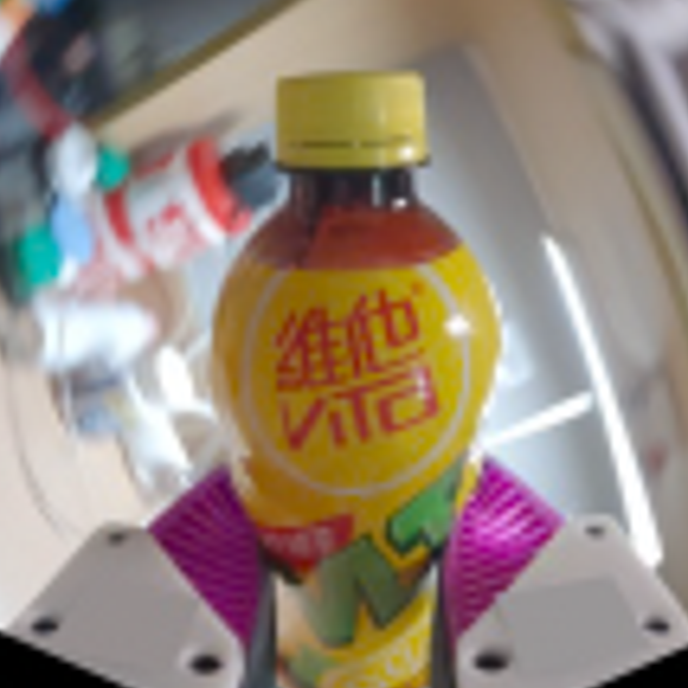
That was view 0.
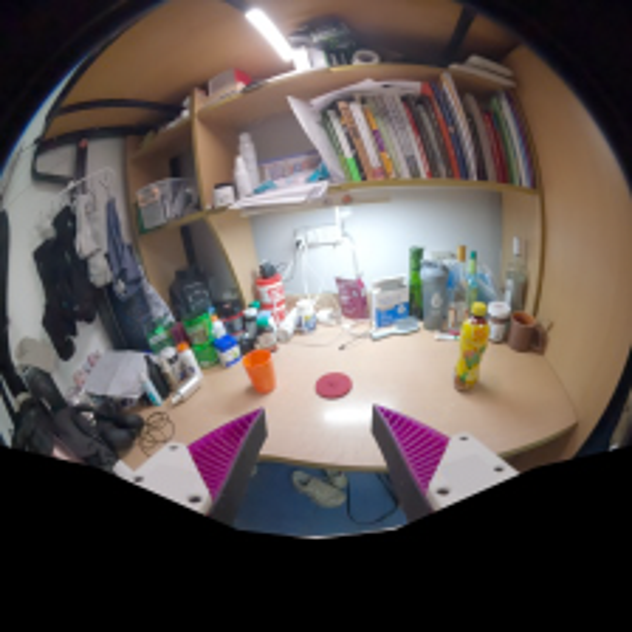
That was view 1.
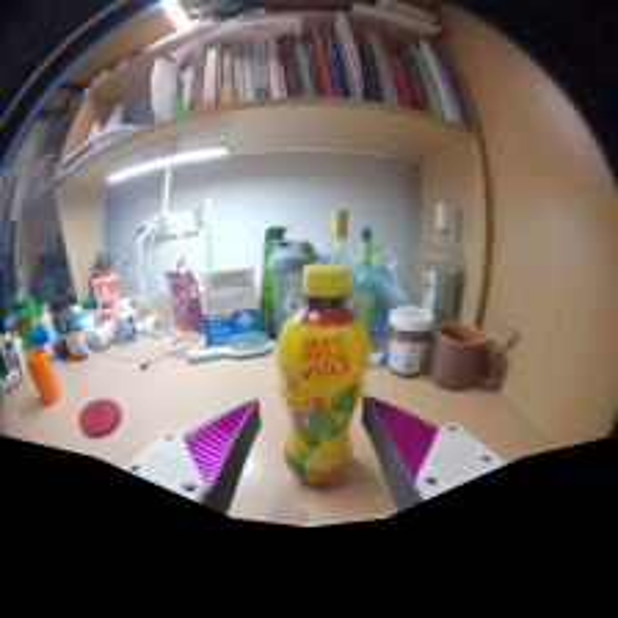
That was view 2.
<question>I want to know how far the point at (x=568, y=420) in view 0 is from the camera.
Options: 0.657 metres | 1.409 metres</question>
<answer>0.657 metres</answer>
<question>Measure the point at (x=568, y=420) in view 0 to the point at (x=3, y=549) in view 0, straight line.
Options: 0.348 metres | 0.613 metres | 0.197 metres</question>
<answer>0.613 metres</answer>
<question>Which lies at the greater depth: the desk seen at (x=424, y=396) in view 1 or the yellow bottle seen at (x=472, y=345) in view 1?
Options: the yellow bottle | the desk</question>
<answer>the desk</answer>
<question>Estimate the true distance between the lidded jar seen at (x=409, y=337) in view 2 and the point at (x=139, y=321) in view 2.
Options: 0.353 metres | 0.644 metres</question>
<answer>0.644 metres</answer>
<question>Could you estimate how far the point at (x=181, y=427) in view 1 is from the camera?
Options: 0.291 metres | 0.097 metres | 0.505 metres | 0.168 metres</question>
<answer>0.505 metres</answer>
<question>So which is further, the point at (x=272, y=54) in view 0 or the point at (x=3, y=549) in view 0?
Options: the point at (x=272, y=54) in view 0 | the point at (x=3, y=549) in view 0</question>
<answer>the point at (x=272, y=54) in view 0</answer>
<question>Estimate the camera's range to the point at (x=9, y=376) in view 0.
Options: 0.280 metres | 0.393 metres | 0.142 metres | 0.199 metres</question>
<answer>0.393 metres</answer>
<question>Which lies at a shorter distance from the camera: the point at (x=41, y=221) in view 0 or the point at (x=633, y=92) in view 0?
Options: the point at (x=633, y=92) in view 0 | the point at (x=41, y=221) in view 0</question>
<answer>the point at (x=633, y=92) in view 0</answer>
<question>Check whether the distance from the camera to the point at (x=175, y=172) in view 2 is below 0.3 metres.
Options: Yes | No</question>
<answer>No</answer>
